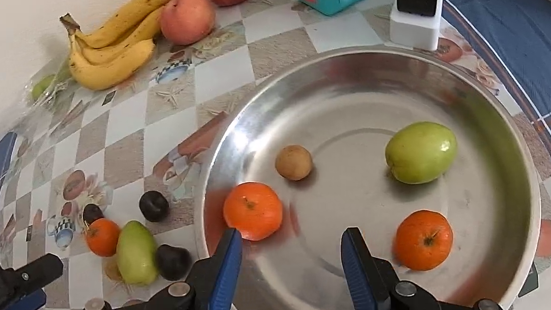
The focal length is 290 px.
the small brown fruit at <294, 164> observed depth	20.1cm
width of the small brown fruit at <294, 164> in scene	2.6cm
sensor-to-orange at <252, 208> distance	18.0cm
measured depth of the green fruit at <421, 151>	16.3cm
the white charger block at <413, 31> distance from viewpoint	23.0cm
